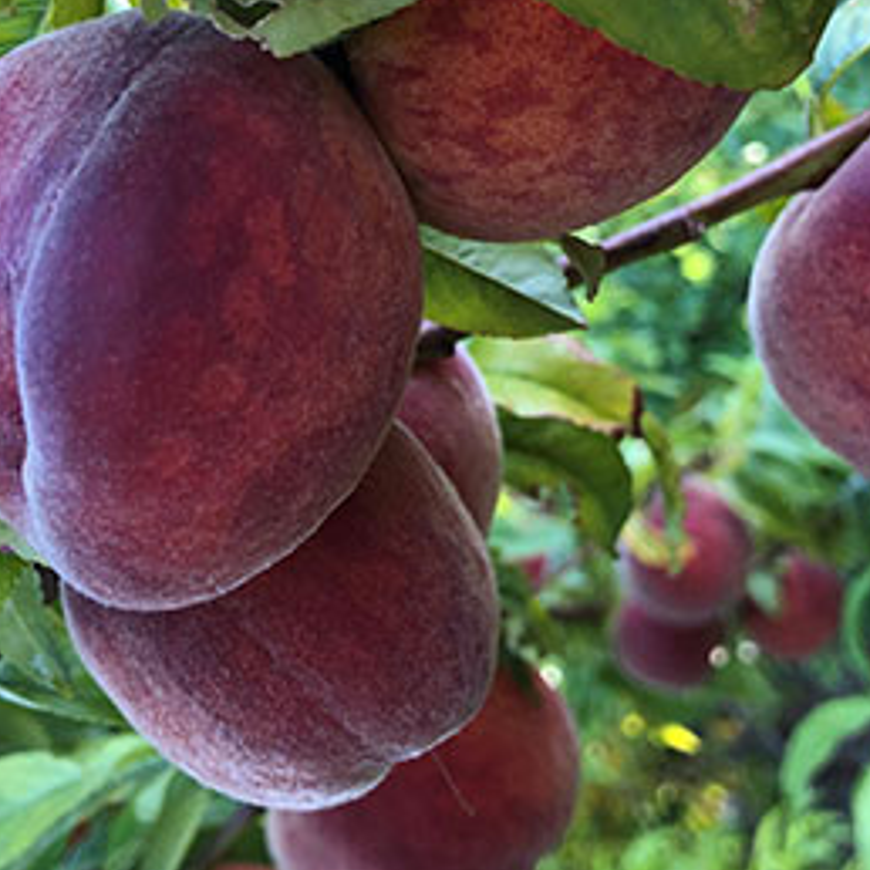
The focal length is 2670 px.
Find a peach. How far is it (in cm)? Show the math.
Location: (156, 305)
Endpoints: (116, 21), (190, 601)
Size in the image = √((190 - 116)² + (601 - 21)²) = 585 px
Physical size ≈ 7.5 cm
Depth = focal length × physical size / size in the image = 2670 × 7.5 / 585 = 34.2 cm
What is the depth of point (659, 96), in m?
0.36
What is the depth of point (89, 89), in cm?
34.9
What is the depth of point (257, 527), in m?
0.35
